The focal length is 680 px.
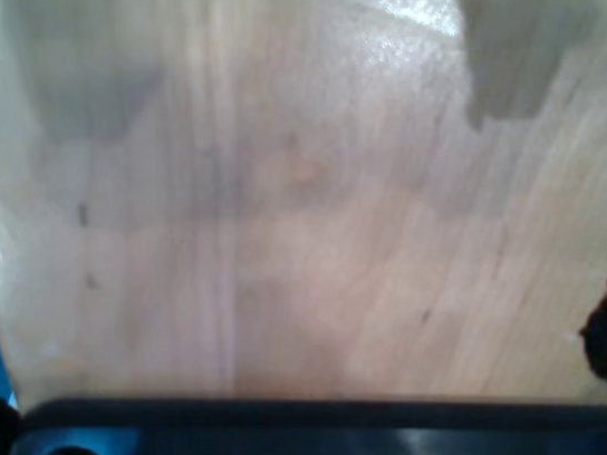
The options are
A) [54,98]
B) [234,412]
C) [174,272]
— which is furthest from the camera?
[234,412]

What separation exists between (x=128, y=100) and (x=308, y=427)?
0.247 ft

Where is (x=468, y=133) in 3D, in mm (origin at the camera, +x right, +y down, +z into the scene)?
(24, -14, 102)

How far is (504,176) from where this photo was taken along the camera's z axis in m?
0.11

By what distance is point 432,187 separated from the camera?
10.8 cm

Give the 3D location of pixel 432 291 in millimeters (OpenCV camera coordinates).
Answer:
(23, 11, 122)

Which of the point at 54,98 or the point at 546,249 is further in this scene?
the point at 546,249

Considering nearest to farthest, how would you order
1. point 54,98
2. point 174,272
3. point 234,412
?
point 54,98 < point 174,272 < point 234,412

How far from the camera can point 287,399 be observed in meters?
0.14

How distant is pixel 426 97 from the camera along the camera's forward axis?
9.8 centimetres

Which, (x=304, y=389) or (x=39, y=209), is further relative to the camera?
(x=304, y=389)

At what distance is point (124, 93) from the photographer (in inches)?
3.71

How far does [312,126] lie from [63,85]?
0.04 m

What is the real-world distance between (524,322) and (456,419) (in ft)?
0.09

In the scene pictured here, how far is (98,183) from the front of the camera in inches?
4.06

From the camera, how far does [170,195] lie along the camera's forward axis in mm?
106

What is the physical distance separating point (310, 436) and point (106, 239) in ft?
0.19

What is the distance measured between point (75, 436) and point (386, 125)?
0.09m

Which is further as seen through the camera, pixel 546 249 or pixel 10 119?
pixel 546 249

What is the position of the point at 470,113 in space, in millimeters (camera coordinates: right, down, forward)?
(24, -17, 100)

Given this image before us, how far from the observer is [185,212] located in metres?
0.11

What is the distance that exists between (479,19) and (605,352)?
0.07 m

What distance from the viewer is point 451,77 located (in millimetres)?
96
